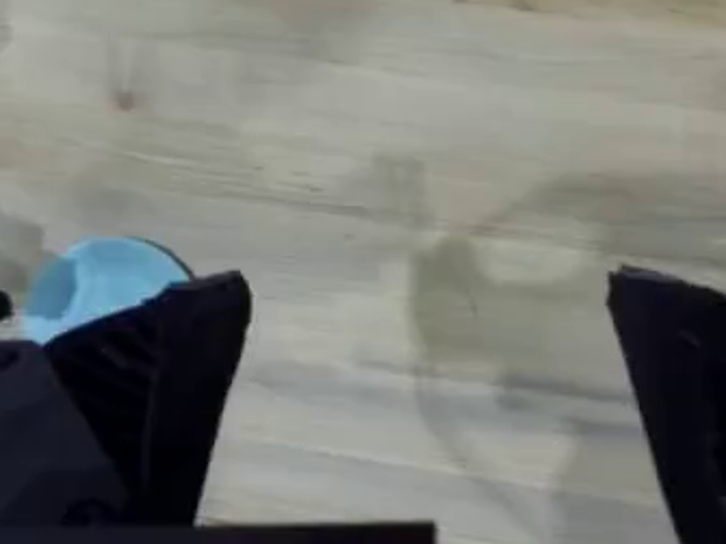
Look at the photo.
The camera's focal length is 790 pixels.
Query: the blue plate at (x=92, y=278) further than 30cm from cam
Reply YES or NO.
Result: YES
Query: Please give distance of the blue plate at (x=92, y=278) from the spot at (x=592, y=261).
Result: 30.7cm
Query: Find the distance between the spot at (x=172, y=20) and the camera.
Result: 49.5cm
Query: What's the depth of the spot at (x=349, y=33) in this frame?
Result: 47.9cm
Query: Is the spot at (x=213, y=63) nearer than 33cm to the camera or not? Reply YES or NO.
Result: NO
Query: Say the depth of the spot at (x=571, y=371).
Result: 47.2cm
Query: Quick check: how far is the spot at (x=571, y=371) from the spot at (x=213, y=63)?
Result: 28.8cm
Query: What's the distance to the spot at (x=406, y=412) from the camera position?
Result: 48.7cm
